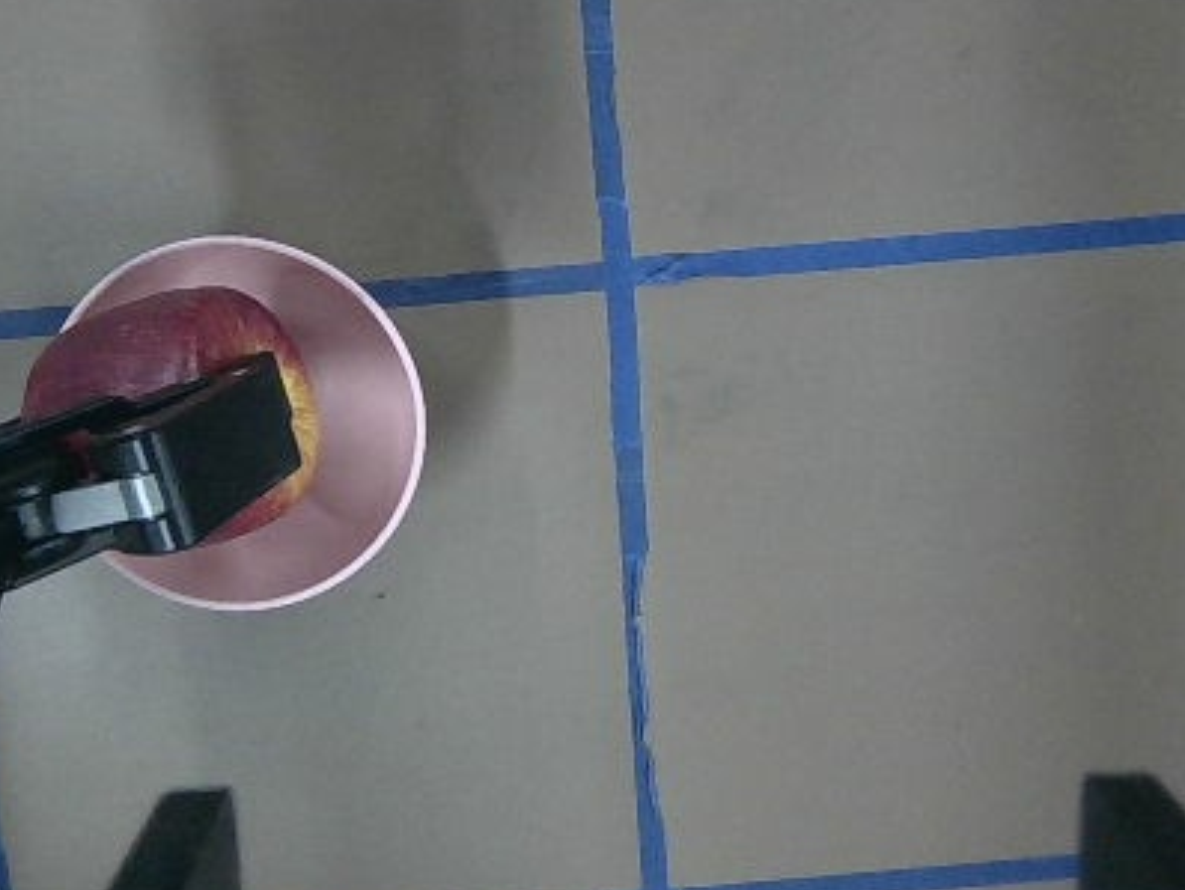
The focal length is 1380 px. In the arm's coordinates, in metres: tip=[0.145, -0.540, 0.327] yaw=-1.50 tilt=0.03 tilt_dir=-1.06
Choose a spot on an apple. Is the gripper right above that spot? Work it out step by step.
Apple: pixel (135, 349)
Where the gripper would land: (566, 397)
Offset right in the picture ≈ -0.116 m
Offset up in the picture ≈ 0.033 m
Picture right, in the arm's axes = (cos(yaw), sin(yaw)) = (cos(-1.50), sin(-1.50)) = (0.071, -0.997)
Picture up, in the arm's axes = (-sin(yaw), cos(yaw)) = (0.997, 0.071)
Move = offset right × picture right + offset up × picture up = -0.116 × (0.071, -0.997) + 0.033 × (0.997, 0.071) = (0.025, 0.118) m
New position = tip + move = (0.145, -0.540) + (0.025, 0.118) = (0.170, -0.422) m
Distance to move = √(0.025² + 0.118²) = 0.121 m
Lined up (within 0.02 m)? 0.121 ≥ 0.02, so no
